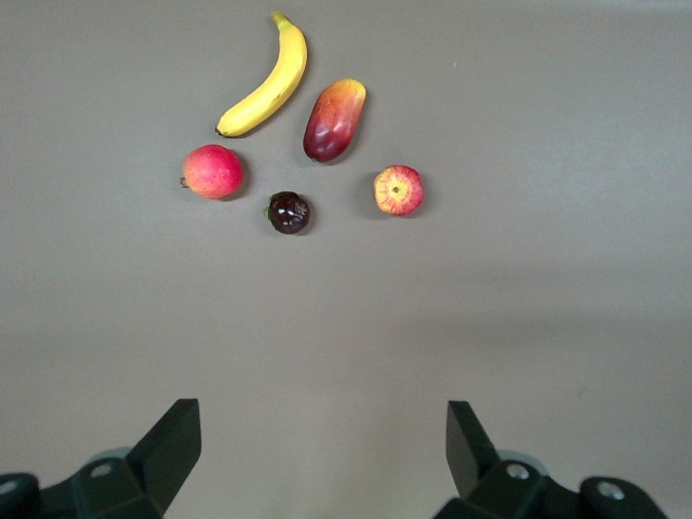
(1) how far left-right is the dark fruit located at (287, 211) relative to the hand
Answer in centimeters. Round it. Format: JSON Positive means right.
Solution: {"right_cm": -8}
(2) how far left-right is the apple located at (397, 184) relative to the hand
Answer in centimeters. Round it. Format: JSON Count right as positive.
Solution: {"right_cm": 7}
(3) Measure how far the dark fruit located at (287, 211) sits above or below the gripper's centerline in the wrist view. Answer in centimeters. Round it. Format: JSON Count up as positive.
Solution: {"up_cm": 10}
(4) Along the approach direction, how far is the apple located at (397, 184) past the fingertips (centimeters)? Round it. Format: JSON
Solution: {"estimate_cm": 41}
(5) How far to go forward till I'm level with the dark fruit located at (287, 211) (centimeters)? Round it. Format: JSON
Solution: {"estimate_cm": 43}
